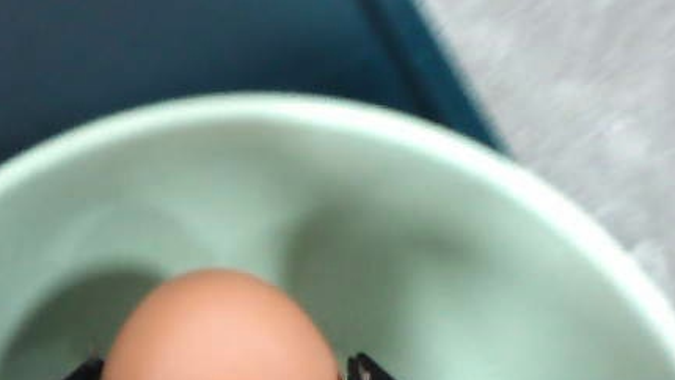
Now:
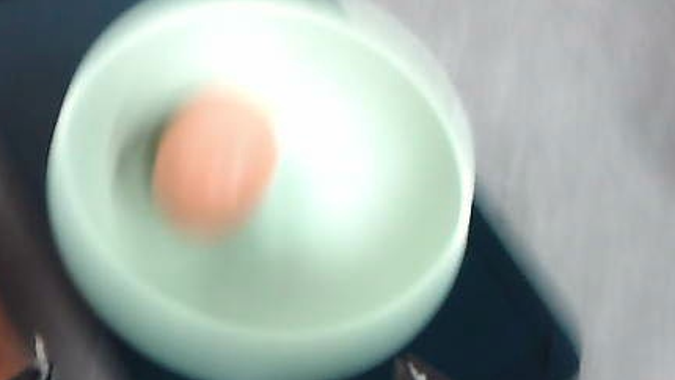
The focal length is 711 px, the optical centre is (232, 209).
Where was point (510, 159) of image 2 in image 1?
out of view
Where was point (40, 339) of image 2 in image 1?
out of view
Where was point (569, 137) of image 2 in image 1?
out of view
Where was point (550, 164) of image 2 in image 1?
out of view
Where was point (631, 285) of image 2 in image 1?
out of view
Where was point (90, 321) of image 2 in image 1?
out of view
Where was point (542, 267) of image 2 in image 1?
out of view
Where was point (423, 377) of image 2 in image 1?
on the gripper
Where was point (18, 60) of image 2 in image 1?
out of view
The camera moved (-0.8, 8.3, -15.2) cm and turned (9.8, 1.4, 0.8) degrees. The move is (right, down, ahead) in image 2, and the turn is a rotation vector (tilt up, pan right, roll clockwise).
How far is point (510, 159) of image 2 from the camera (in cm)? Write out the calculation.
In image 1: out of view, so can't triangulate
Depth ≈ 31.3 cm
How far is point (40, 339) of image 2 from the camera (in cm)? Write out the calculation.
In image 1: out of view, so can't triangulate
Depth ≈ 25.8 cm
